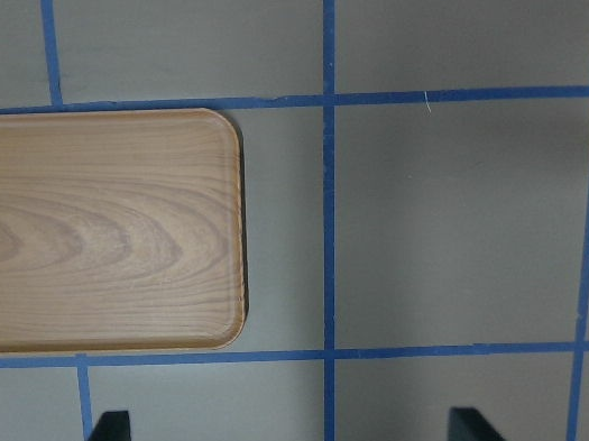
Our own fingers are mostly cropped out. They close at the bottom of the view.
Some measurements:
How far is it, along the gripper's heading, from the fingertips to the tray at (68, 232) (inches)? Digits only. 12.9
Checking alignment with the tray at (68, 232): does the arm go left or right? left
